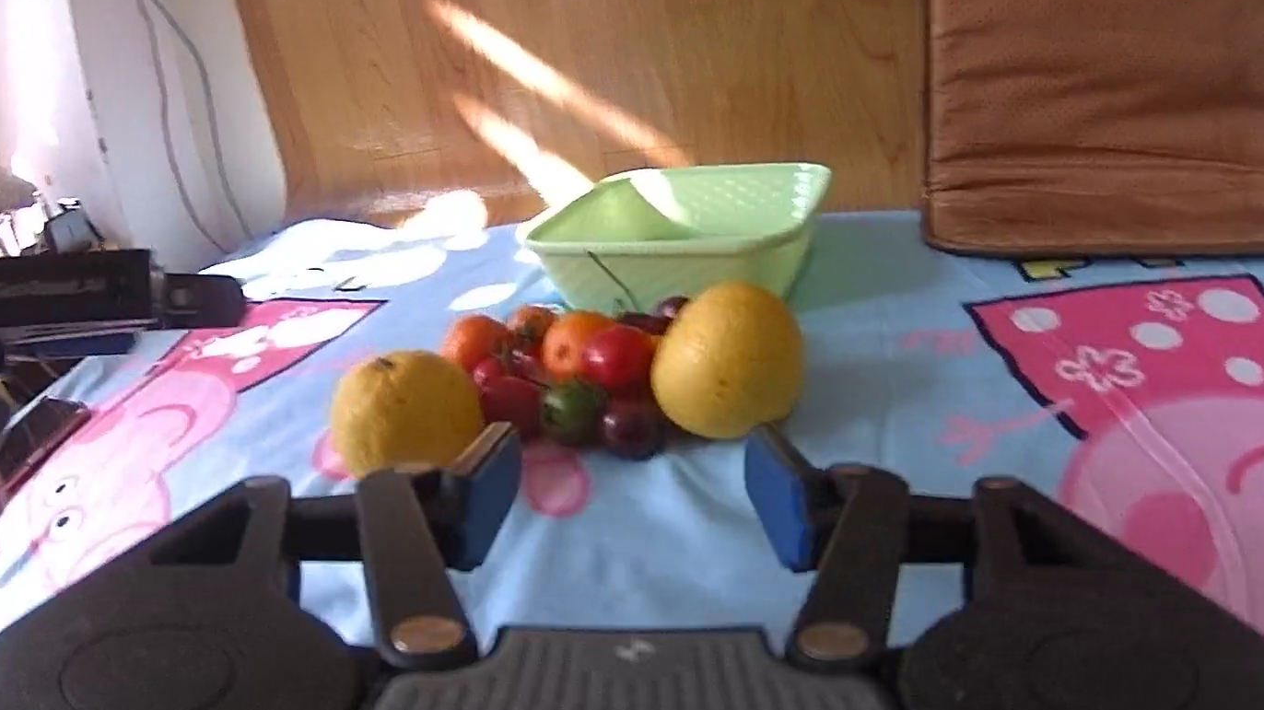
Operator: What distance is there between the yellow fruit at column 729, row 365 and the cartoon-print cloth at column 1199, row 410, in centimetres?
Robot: Straight line: 21.7 centimetres.
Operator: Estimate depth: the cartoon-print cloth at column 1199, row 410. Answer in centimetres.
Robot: Approximately 21.9 centimetres.
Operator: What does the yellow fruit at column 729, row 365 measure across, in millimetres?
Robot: It measures about 61 millimetres.
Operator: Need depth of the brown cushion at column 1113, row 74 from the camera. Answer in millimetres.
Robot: I'd estimate 431 millimetres.
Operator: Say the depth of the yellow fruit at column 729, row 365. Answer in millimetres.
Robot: It's 261 millimetres away.
